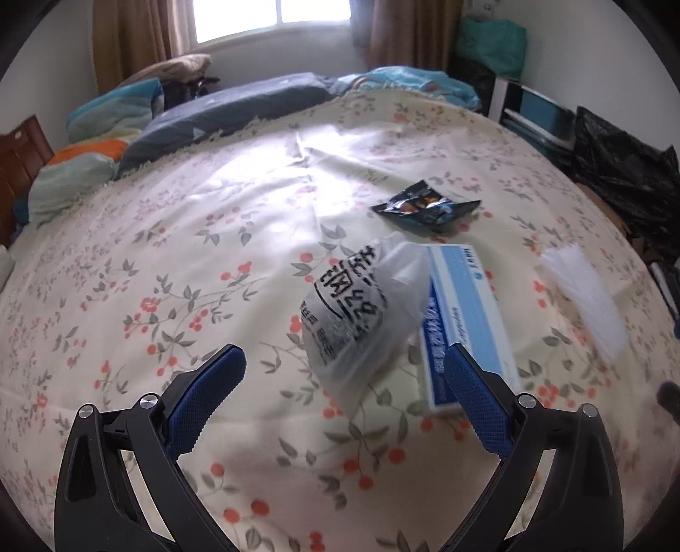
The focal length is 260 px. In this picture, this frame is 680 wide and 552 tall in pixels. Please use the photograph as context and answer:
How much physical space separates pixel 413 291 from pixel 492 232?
0.186 meters

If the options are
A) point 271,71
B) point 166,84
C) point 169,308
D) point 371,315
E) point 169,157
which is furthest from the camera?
point 271,71

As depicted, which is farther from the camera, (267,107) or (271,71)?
(271,71)

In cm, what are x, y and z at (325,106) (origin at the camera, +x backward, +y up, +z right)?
(-50.0, 38.4, -2.8)

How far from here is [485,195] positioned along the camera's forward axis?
299 millimetres

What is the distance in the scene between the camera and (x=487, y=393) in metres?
0.073

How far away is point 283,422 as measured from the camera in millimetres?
145

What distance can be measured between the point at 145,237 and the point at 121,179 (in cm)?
42.5

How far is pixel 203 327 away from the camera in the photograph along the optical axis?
0.195m

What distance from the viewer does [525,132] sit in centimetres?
91.0

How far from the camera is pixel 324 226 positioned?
0.871 ft

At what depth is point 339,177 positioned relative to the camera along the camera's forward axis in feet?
1.077

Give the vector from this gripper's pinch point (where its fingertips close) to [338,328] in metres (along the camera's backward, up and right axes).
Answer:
(-0.006, 0.008, 0.001)

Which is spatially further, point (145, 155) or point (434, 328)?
point (145, 155)

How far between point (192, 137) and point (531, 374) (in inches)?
29.63

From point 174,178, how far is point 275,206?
0.296 m

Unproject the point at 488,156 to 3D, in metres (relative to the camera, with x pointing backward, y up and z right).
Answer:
(-0.385, 0.221, 0.278)

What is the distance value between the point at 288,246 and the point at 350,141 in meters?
0.281

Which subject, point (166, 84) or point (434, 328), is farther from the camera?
point (166, 84)

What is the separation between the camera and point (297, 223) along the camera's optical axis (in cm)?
27.1

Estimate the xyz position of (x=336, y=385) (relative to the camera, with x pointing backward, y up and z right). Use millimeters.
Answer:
(-133, -59, -1)

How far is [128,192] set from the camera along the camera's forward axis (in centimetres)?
42.3

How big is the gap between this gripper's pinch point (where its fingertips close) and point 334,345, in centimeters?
0.7

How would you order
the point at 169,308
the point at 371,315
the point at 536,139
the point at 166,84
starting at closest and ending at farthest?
the point at 371,315 < the point at 169,308 < the point at 166,84 < the point at 536,139

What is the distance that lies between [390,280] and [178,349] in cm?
17.8

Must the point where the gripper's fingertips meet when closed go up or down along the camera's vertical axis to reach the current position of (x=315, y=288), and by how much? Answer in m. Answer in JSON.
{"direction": "up", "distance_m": 0.028}

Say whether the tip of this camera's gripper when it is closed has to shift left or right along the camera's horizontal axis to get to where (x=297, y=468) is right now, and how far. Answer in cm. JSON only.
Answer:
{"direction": "left", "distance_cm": 2.4}
